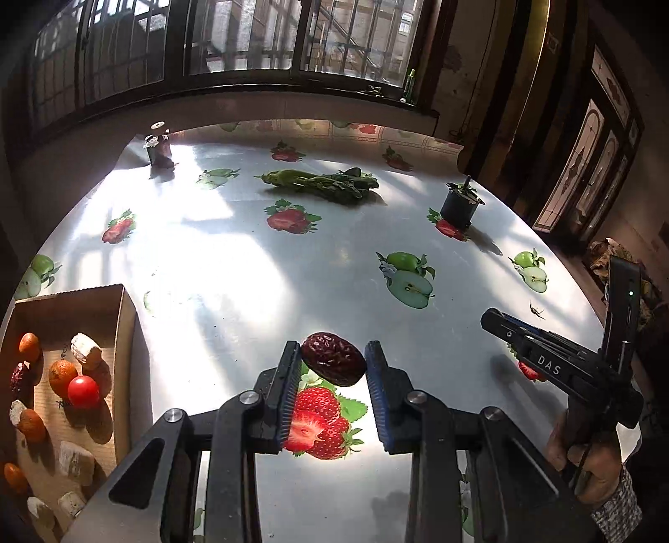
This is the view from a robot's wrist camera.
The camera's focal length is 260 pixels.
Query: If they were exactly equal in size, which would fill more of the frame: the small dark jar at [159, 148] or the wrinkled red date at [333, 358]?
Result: The wrinkled red date
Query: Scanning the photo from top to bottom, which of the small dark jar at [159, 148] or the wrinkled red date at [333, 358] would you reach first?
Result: The small dark jar
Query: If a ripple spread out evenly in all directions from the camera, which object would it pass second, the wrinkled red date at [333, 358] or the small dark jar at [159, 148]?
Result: The small dark jar
